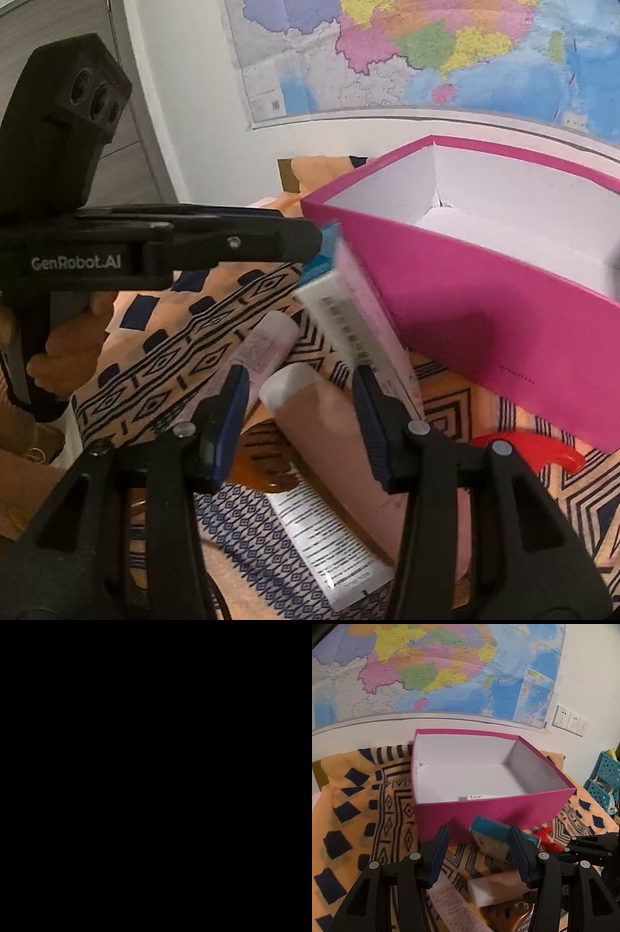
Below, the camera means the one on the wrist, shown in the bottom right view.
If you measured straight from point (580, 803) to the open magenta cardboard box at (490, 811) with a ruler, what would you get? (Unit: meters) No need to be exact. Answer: Approximately 0.38 m.
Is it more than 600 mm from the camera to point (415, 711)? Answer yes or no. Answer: no
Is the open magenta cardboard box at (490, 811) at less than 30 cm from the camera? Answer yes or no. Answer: yes
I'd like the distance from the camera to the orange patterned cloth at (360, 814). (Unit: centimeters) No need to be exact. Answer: The camera is 24 cm from the orange patterned cloth at (360, 814).
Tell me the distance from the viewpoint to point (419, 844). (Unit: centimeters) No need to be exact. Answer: I'd estimate 21 cm.
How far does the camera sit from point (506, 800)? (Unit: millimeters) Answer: 175 mm from the camera.
